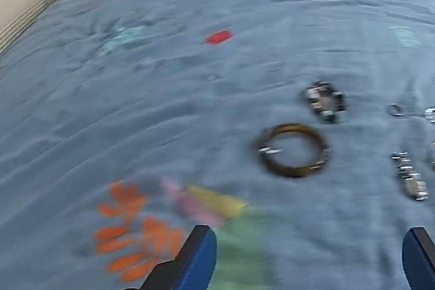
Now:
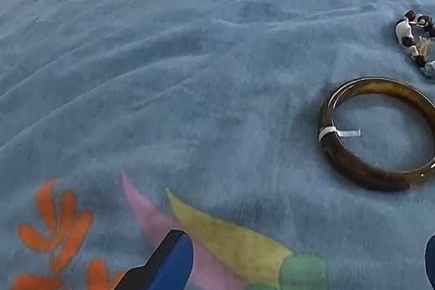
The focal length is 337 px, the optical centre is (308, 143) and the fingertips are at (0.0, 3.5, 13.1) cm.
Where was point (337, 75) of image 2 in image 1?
[269, 123]
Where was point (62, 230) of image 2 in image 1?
[127, 203]
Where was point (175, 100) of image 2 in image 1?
[184, 139]
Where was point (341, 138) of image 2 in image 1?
[270, 154]
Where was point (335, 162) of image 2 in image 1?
[268, 164]
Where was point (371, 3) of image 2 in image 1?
[293, 78]
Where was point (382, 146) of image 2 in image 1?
[292, 156]
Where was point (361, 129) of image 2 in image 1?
[282, 149]
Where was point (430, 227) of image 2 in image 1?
[315, 192]
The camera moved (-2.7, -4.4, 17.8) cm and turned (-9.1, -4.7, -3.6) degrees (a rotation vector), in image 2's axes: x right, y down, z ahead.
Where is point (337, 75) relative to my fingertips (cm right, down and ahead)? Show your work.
In image 1: (269, 123)
Lens distortion: small
Corrected for the turn = (269, 123) rotated by (9.1, 4.7, 3.6) degrees = (299, 67)
Parallax in x = 299 - 337 = -38 px
Pixels from centre = 299 - 308 = -9 px
Depth = (focal length * move right - pixels from centre * move ahead) / parallax = (337 * (-2.7) - (-9) * 17.8) / (-38) = (-909.9 - (-160.2)) / (-38) = -749.7 / (-38) = 19.7 cm
Right of the camera: about 1.8 cm
Down from the camera: about -4.1 cm
From the fingertips = (right, down, depth) - fingertips = (1.8, -4.1, 19.7) - (0.0, 3.5, 13.1) = (1.8, -7.6, 6.6) cm
Would closing now pinch that exact spot? no
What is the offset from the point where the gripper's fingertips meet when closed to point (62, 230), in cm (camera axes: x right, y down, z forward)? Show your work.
In image 1: (127, 203)
Lens distortion: too large to triangulate
Depth by eye: about 13.7 cm
Right of the camera: about -12.9 cm
Down from the camera: about 4.6 cm
From the fingertips = (right, down, depth) - fingertips = (-12.9, 4.6, 13.7) - (0.0, 3.5, 13.1) = (-12.9, 1.1, 0.6) cm
Would closing now pinch that exact spot? no
